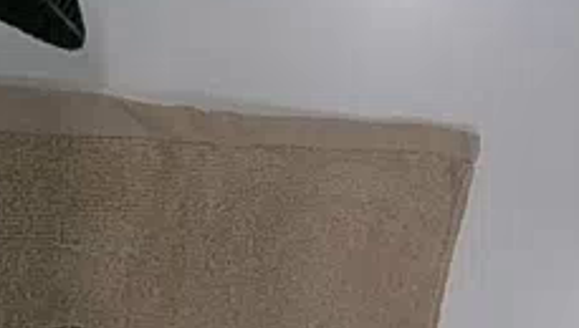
From the camera, how far is point x=365, y=87?
=> 0.273 meters
For this image, is point x=461, y=175 less than 0.41 meters away from the camera?
=> yes
In this picture, how far from the camera is point x=360, y=170?
=> 0.281 meters
